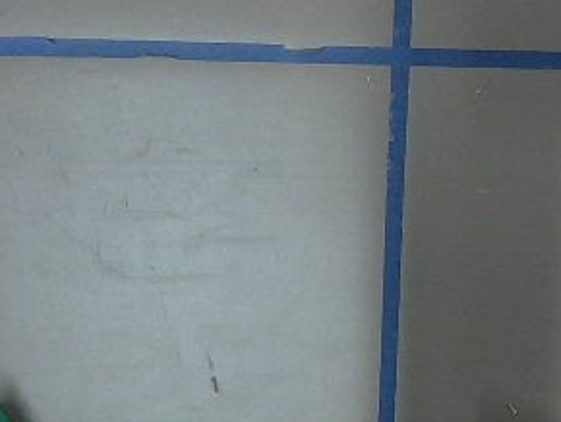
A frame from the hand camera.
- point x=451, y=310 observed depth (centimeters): 52
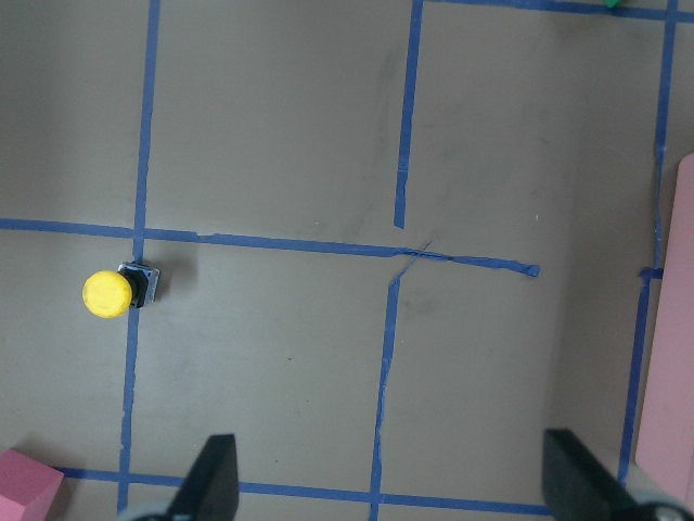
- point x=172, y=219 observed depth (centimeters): 47
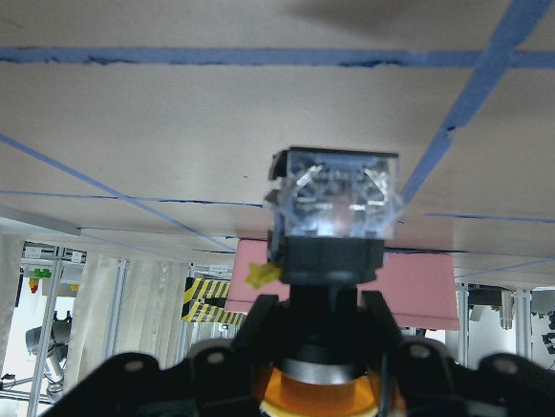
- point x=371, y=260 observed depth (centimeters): 13
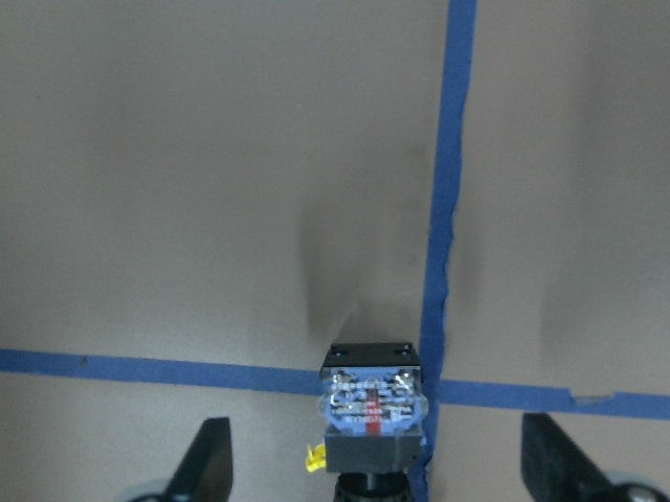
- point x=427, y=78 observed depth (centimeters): 17
